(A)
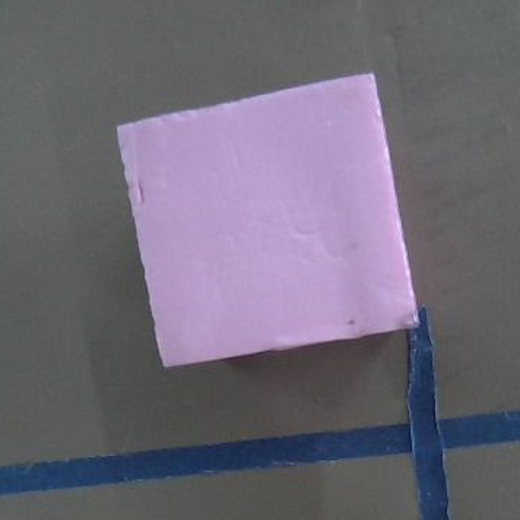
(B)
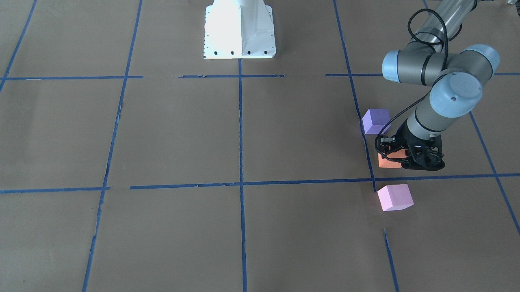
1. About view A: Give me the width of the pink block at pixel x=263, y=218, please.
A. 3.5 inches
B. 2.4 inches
B. 2.4 inches
